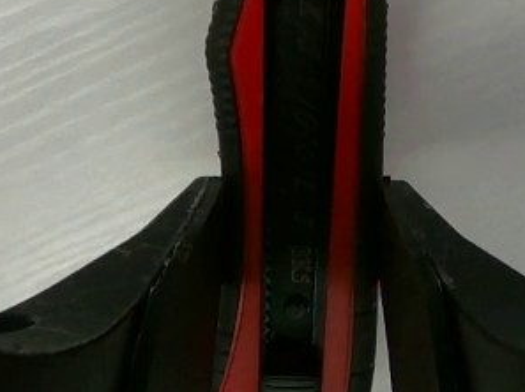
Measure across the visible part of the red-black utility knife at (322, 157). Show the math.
Physical span ≈ 3.0 cm
Endpoints: (221, 157), (380, 157)
Span in the image = 380 - 221 = 159 px
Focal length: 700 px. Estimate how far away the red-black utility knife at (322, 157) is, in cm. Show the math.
Depth = focal length * physical span / span in the image = 700 * 3.0 / 159 = 13.2 cm
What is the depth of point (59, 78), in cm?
15.2
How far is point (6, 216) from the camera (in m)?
0.163
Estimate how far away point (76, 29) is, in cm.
14.9
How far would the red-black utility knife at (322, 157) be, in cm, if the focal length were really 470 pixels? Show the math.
Depth = focal length * physical span / span in the image = 470 * 3.0 / 159 = 8.9 cm
